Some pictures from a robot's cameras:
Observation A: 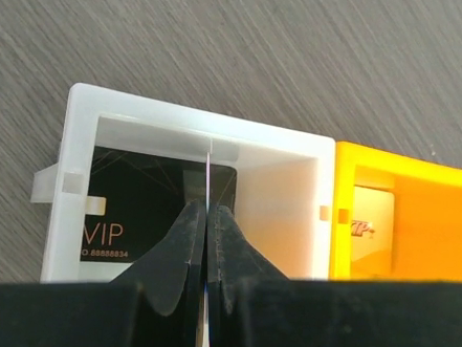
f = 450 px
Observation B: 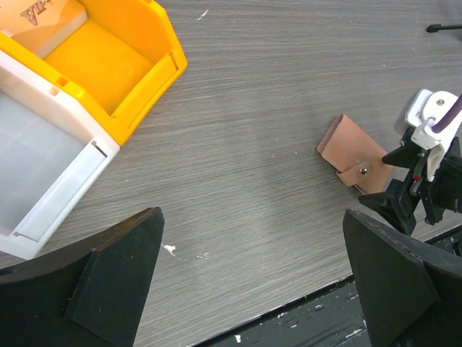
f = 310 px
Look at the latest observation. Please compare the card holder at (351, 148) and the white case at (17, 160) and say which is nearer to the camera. white case
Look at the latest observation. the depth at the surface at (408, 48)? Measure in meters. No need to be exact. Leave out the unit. 0.53
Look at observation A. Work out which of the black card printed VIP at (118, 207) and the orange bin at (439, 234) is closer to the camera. black card printed VIP
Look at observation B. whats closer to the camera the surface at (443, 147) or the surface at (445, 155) surface at (443, 147)
